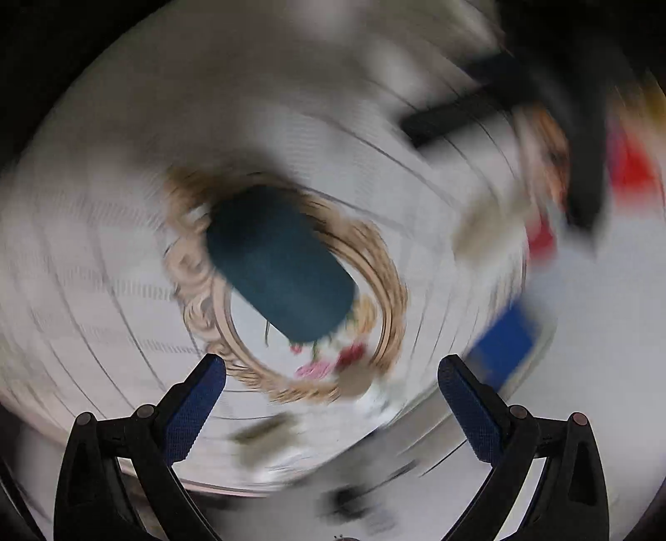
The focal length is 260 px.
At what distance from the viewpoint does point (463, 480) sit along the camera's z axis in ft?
4.241

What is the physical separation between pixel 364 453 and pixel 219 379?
2.232m

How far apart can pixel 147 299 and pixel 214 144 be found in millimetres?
146

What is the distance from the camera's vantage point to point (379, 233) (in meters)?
0.260

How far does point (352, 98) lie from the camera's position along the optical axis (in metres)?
0.178

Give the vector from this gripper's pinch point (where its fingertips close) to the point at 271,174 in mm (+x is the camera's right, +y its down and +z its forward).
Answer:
(-48, -122, 59)

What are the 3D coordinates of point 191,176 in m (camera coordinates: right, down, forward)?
(-0.105, -0.080, 0.162)

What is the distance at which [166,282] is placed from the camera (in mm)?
192

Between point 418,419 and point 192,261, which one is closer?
point 192,261

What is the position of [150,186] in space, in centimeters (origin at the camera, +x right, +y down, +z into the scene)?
(-13.6, -7.3, 14.9)

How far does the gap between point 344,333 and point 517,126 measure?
414 mm

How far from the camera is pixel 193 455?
1.069 ft

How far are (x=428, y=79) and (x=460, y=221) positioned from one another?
0.610 feet

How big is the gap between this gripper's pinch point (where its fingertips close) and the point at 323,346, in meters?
0.184

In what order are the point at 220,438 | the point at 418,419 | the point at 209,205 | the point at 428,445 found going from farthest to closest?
the point at 418,419 > the point at 428,445 > the point at 220,438 > the point at 209,205

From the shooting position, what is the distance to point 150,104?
4.62 inches

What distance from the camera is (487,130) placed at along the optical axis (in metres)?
0.247

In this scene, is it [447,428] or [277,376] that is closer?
[277,376]

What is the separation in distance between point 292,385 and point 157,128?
0.324m

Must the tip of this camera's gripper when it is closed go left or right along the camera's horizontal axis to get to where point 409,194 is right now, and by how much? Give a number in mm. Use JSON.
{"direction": "right", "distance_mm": 82}

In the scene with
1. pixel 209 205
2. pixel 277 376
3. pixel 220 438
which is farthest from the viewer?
pixel 220 438

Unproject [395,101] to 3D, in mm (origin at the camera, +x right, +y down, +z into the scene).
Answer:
(61, -170, 192)

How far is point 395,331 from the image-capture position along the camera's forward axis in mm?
353

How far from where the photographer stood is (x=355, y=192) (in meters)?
0.225

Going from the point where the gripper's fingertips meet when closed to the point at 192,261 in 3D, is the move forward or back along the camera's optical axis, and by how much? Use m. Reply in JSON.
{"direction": "forward", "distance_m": 0.065}
